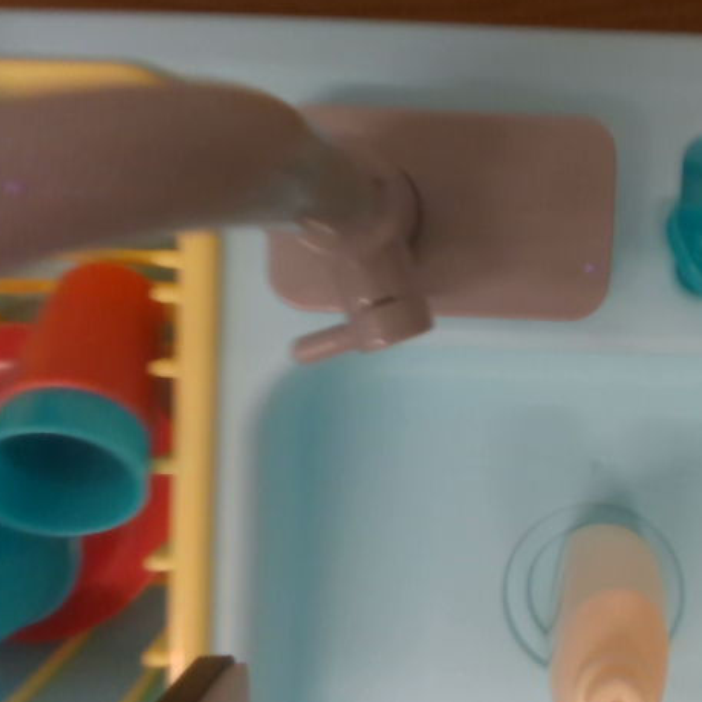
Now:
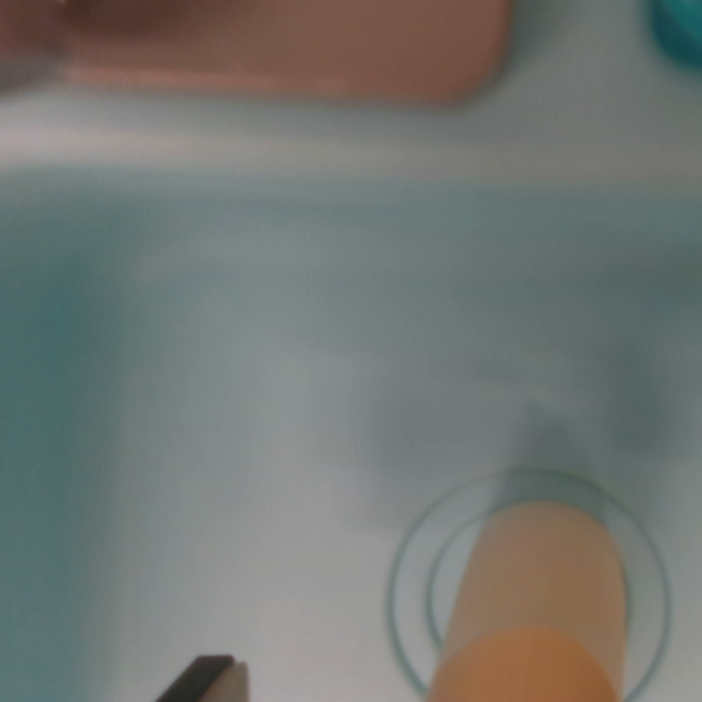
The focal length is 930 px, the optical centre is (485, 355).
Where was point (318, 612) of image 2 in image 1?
[459, 598]
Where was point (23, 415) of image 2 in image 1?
[298, 478]
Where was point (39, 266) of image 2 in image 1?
[313, 391]
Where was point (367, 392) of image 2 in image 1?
[490, 457]
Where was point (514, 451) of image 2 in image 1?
[582, 492]
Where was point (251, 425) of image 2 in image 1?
[417, 480]
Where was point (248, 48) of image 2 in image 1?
[484, 303]
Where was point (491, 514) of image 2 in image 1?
[568, 532]
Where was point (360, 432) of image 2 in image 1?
[485, 482]
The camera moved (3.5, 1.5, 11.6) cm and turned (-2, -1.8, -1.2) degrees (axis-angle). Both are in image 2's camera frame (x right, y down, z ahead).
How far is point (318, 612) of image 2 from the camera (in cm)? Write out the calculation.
Match in image 1: (459, 598)
Lens distortion: small
Without the rotation = (459, 598) rotated by (2, 1.8, 1.2) degrees = (484, 563)
Shift in x = 484 - 318 = 166 px
Pixels from centre = 484 - 485 = -1 px
Depth = (focal length * move right - pixels from centre * move ahead) / shift = (930 * 3.5 - (-1) * 11.6) / 166 = (3255 - (-11.6)) / 166 = 3266.6 / 166 = 19.7 cm
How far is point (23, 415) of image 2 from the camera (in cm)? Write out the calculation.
Match in image 1: (298, 478)
Lens distortion: small
Without the rotation = (298, 478) rotated by (2, 1.8, 1.2) degrees = (327, 441)
Shift in x = 327 - 23 = 304 px
Pixels from centre = 327 - 485 = -158 px
Depth = (focal length * move right - pixels from centre * move ahead) / shift = (930 * 3.5 - (-158) * 11.6) / 304 = (3255 - (-1832.8)) / 304 = 5087.8 / 304 = 16.7 cm
